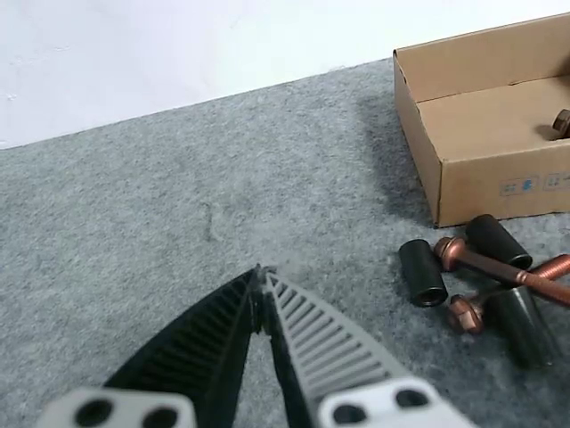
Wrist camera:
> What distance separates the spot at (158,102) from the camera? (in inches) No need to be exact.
18 in
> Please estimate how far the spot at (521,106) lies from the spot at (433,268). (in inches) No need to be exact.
7 in
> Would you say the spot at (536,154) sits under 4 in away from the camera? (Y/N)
N
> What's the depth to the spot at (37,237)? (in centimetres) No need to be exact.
35 cm
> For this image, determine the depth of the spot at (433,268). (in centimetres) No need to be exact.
21 cm
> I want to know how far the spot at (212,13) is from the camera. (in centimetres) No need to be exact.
40 cm
